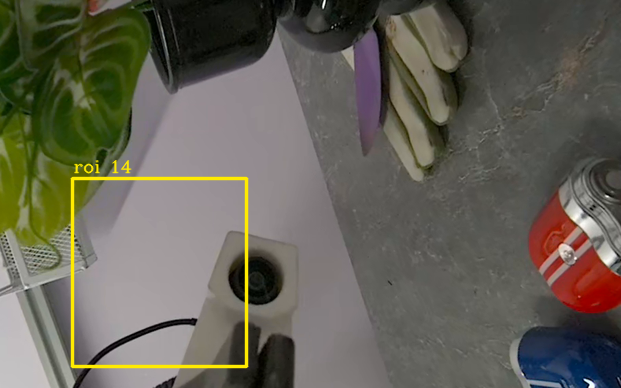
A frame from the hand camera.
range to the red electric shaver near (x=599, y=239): 0.241 m
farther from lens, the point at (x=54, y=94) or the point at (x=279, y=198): the point at (x=279, y=198)
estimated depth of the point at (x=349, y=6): 0.262 m
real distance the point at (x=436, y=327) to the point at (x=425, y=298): 0.026 m
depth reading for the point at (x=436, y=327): 0.496 m
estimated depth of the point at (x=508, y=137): 0.327 m
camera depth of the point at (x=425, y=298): 0.499 m
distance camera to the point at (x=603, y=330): 0.303 m
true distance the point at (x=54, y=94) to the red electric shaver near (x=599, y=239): 0.224 m
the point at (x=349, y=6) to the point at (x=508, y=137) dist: 0.128 m
